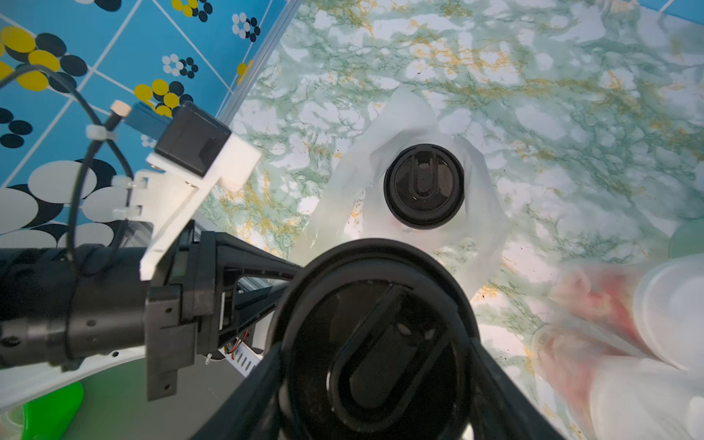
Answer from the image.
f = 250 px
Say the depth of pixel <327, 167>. Around 0.474 m.
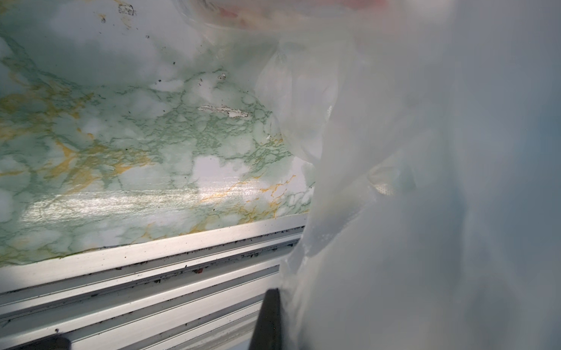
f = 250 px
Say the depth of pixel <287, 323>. Around 0.077 m.
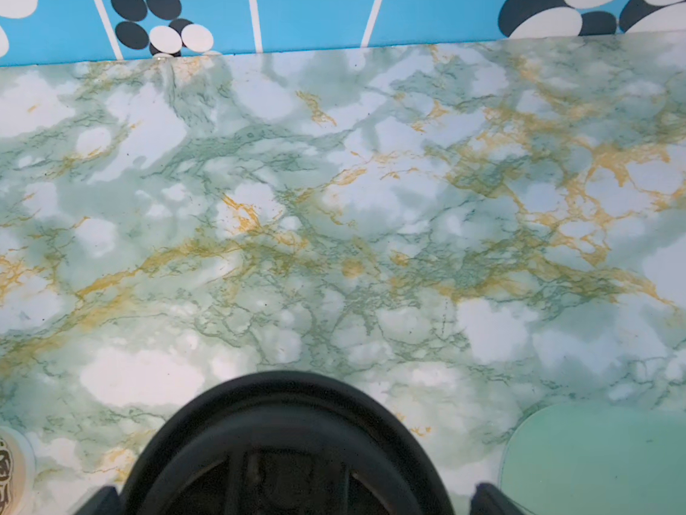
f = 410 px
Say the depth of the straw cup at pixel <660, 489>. Around 0.160 m.
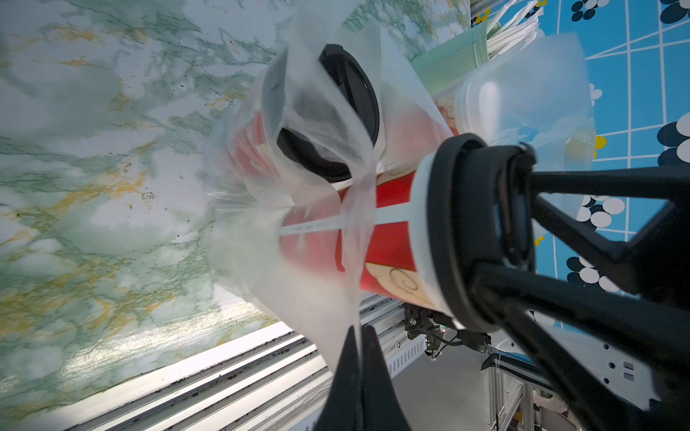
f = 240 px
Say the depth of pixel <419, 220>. Around 0.107 m.
